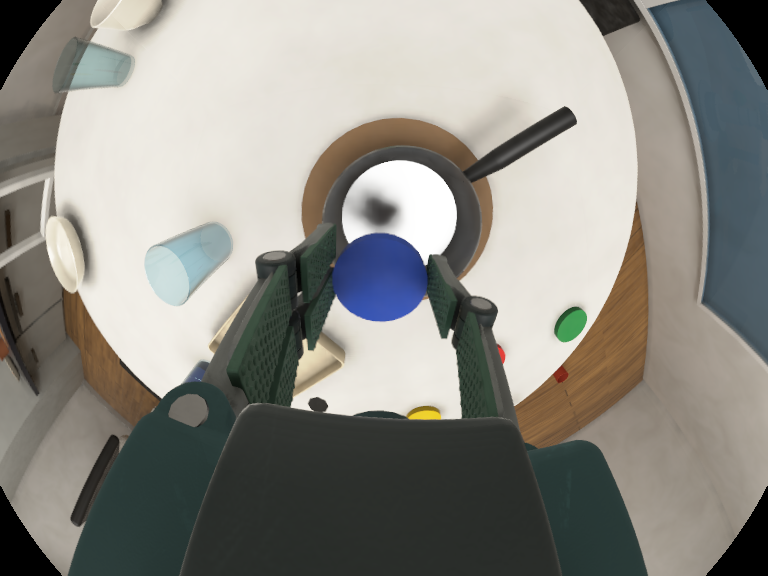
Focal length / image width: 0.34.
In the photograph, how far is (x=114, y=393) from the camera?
1.80 m

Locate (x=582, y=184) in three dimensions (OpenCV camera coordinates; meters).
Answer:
(0.281, -0.146, 0.272)

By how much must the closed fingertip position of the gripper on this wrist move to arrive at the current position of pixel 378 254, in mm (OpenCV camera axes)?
(-1, -17, 2)

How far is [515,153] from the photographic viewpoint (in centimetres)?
19.6

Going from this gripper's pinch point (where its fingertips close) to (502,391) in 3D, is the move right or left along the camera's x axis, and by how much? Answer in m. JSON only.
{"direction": "right", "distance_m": 0.046}

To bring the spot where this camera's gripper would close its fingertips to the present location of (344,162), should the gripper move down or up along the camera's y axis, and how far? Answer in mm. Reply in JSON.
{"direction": "up", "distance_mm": 131}

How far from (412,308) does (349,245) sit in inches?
2.67

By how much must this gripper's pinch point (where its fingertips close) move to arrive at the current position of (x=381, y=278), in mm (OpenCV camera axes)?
(1, -1, 11)

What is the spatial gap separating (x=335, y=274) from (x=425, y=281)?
0.215 feet

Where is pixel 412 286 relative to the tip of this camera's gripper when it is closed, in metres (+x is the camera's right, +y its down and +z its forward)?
(0.023, 0.005, 0.014)

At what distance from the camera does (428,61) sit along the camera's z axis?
0.21m

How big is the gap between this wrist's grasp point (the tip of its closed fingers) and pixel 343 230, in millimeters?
136

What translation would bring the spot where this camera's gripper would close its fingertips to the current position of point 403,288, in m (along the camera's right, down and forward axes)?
(0.017, 0.007, 0.015)

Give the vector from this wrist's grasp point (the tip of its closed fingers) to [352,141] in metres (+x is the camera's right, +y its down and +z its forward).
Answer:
(-0.031, -0.152, 0.073)

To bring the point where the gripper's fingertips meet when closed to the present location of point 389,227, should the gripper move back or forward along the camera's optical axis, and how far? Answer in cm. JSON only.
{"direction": "forward", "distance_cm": 11.5}

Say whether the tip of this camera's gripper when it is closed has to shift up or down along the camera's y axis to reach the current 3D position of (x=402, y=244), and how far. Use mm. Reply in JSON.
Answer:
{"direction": "up", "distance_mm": 23}

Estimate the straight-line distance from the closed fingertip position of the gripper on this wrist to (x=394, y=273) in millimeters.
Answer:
14

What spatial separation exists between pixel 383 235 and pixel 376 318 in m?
0.07

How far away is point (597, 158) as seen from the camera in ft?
0.83

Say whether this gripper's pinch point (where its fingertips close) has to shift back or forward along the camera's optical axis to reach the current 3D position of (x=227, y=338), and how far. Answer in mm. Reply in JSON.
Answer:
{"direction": "back", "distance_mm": 103}
